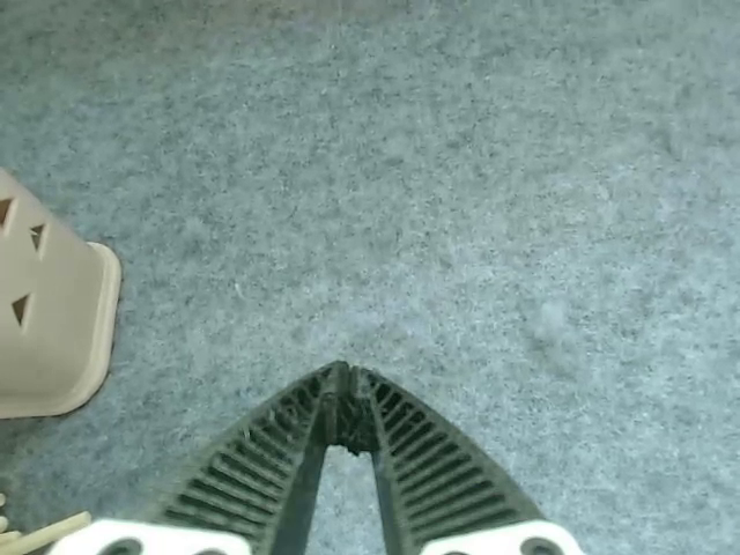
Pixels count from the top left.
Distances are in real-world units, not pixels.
- the spot at (x=288, y=379) / the spot at (x=7, y=156) distance: 186 mm
- closer one (the spot at (x=472, y=226), the spot at (x=7, y=156)): the spot at (x=472, y=226)
- Euclidean distance the spot at (x=561, y=54) to the spot at (x=560, y=300): 130 mm
- the spot at (x=461, y=207) distance from viewpoint: 221 mm
- relative depth the spot at (x=561, y=54) wrt the spot at (x=568, y=389): 69 mm
- measured depth of the spot at (x=288, y=379): 194 mm
